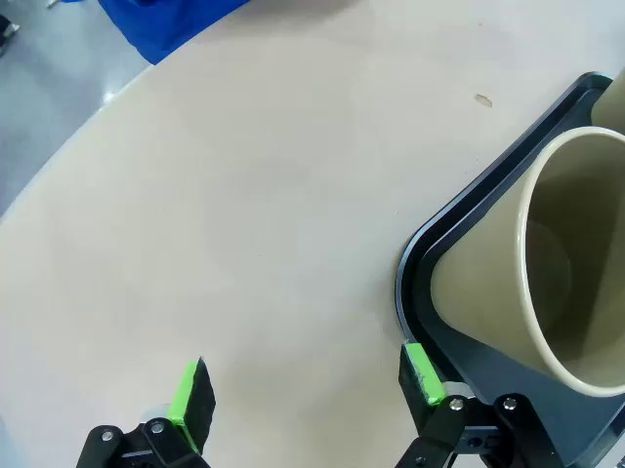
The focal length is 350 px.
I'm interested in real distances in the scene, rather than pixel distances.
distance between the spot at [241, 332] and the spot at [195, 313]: 38 millimeters.
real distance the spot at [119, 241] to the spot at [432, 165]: 259 millimeters.
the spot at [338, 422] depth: 223 millimeters.
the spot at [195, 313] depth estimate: 249 millimeters.
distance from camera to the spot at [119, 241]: 267 millimeters.
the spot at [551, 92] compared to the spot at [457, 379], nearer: The spot at [457, 379].
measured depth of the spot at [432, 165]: 252 millimeters.
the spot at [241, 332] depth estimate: 243 millimeters.
